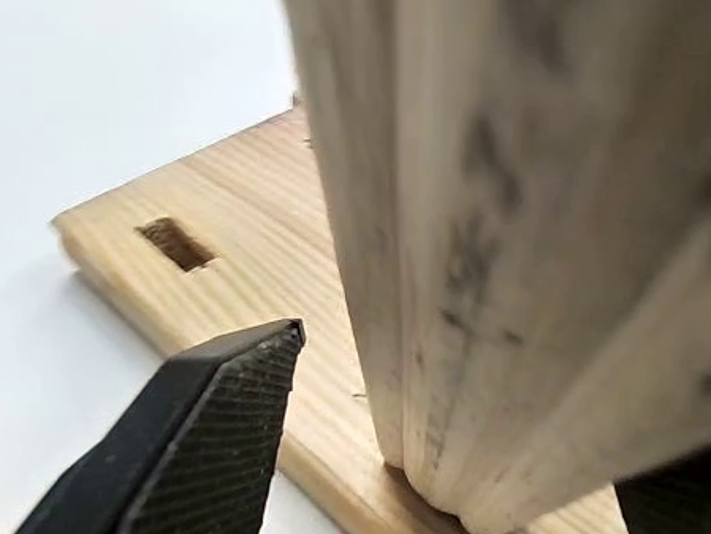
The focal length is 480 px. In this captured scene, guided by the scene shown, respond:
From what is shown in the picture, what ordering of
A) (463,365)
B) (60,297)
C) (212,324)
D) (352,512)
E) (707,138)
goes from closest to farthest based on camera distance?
(707,138) < (463,365) < (352,512) < (212,324) < (60,297)

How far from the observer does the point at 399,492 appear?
122 millimetres

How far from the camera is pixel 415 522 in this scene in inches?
4.58

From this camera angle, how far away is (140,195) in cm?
21.6

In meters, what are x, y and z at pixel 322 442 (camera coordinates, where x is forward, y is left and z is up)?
(0.132, 0.009, -0.048)

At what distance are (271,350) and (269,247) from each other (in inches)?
4.26

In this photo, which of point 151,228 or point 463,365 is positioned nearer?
point 463,365

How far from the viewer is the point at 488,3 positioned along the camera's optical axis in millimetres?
37

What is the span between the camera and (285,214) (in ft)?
0.667

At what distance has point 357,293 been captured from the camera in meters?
0.072

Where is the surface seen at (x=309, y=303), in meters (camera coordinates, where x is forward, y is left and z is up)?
(0.169, 0.015, -0.013)

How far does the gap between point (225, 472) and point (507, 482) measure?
0.046 meters

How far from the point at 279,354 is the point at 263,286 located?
89 millimetres

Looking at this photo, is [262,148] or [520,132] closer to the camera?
[520,132]

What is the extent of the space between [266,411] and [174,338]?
9.1 centimetres

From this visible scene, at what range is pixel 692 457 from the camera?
0.177ft

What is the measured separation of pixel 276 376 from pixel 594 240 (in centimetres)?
6.4

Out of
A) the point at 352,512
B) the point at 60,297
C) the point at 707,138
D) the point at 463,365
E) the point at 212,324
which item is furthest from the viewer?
the point at 60,297

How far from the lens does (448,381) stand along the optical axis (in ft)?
0.210

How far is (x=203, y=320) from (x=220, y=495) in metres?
0.104

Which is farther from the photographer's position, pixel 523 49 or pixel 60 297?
pixel 60 297

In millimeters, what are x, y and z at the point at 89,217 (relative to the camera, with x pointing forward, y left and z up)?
(208, 103, 19)

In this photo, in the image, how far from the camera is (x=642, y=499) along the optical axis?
65 millimetres
